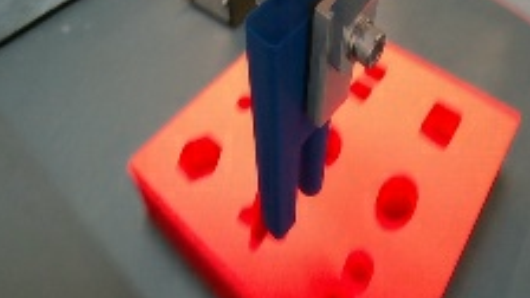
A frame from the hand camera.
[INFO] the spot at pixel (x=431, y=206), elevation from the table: 5cm.
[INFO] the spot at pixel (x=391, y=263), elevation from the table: 5cm.
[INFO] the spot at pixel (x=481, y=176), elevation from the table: 5cm.
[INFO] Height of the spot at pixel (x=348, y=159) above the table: 5cm.
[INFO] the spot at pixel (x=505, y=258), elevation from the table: 0cm.
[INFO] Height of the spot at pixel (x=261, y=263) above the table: 5cm.
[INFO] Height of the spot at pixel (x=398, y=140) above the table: 5cm.
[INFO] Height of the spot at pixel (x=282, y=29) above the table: 20cm.
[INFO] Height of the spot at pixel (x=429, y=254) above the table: 5cm.
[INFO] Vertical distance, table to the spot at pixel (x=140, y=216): 0cm.
